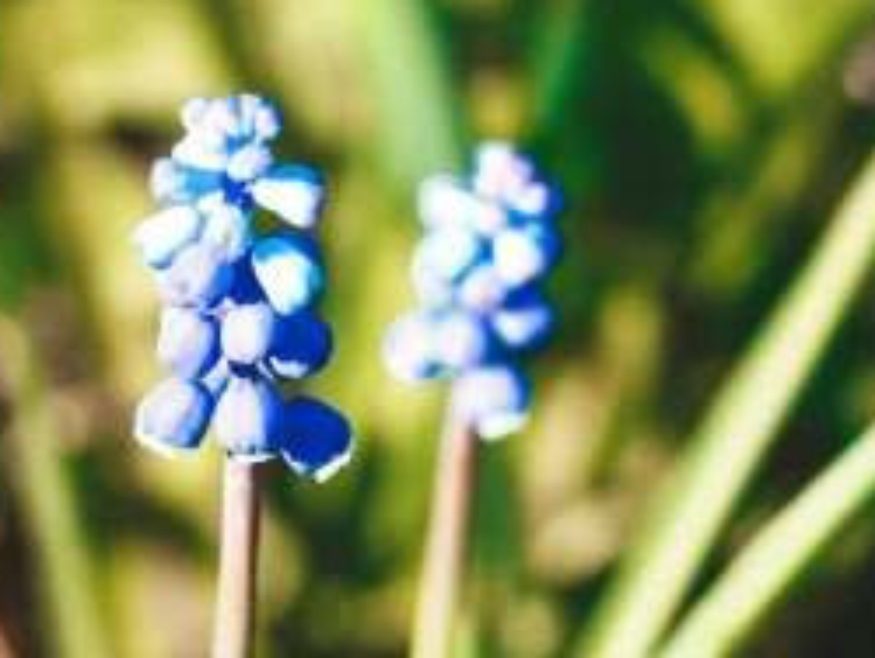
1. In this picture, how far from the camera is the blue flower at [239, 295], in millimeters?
about 300 mm
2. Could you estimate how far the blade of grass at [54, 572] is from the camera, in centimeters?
about 41.5 cm
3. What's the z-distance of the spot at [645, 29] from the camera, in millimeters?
about 462 mm
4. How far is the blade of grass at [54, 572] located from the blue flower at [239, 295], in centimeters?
about 12.1 cm
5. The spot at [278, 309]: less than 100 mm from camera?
no
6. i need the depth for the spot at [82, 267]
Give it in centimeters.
about 52.1 cm
